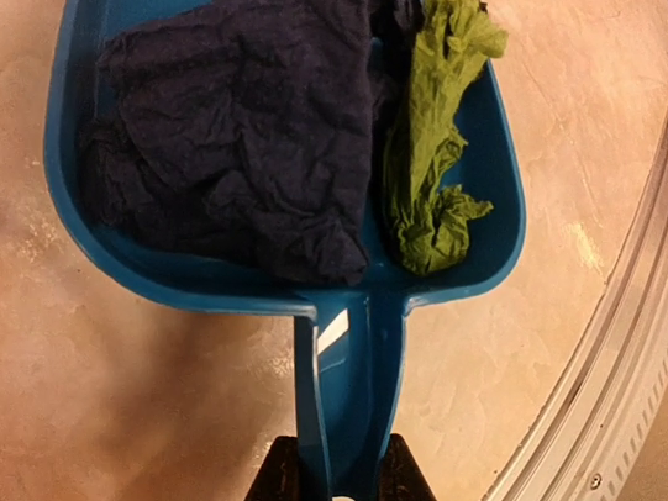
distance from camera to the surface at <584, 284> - 19.8 centimetres
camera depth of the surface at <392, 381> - 8.3 centimetres
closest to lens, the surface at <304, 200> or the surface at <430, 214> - the surface at <304, 200>
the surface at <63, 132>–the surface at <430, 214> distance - 8.1 centimetres
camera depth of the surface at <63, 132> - 6.3 centimetres
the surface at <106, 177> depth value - 6.9 centimetres
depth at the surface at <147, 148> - 6.9 centimetres
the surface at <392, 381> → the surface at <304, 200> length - 3.9 centimetres
